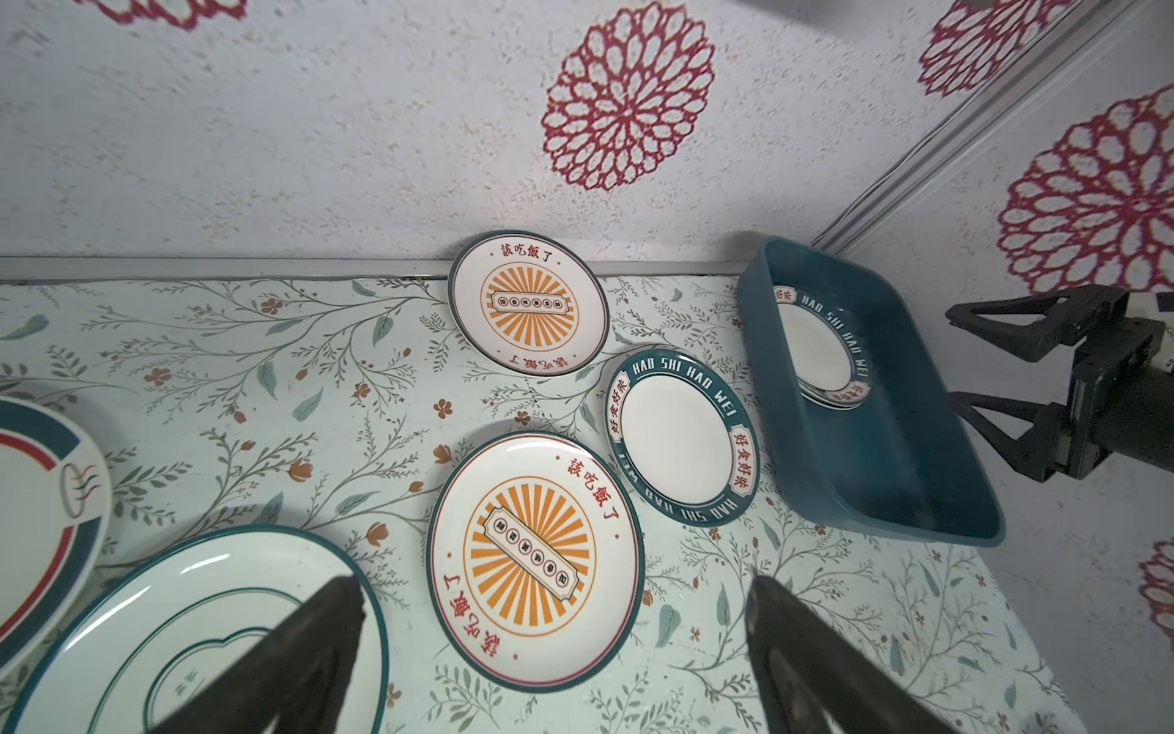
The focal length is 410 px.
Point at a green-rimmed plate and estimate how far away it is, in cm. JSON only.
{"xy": [679, 421], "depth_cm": 44.7}
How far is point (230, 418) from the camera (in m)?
0.316
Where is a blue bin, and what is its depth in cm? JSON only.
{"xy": [878, 467], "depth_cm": 50.9}
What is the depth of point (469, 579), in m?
0.313
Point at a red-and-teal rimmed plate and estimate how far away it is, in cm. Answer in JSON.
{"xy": [535, 546], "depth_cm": 33.9}
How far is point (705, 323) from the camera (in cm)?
53.9
